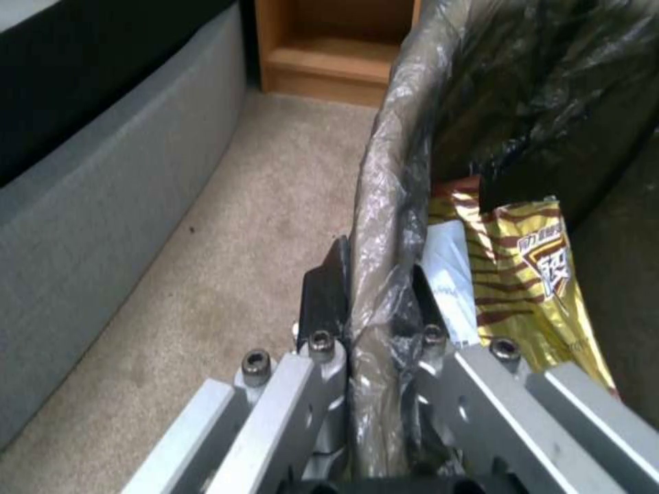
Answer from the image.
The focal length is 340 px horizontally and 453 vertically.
Could you estimate how far the spot at 177,379 is from the camera? Measure in inches. A rough figure will do.
Answer:
Maybe 18 in.
How far does the camera sit from the spot at 196,103? Measure in inches. A rough figure will do.
Answer:
Depth: 24 in.
Can you tell if the spot at 329,101 is more than 30 in away from the camera? Write 1 for yes and 0 for no.
Answer:
1
How far off is the spot at 62,178 from whoever took this picture? Measure in inches. A rough figure will do.
Answer:
Estimated at 15 in.
What is the direct line distance between the spot at 329,101 and the spot at 177,379? Measure in inches. A rough figure will do.
Answer:
About 27 in, straight-line.
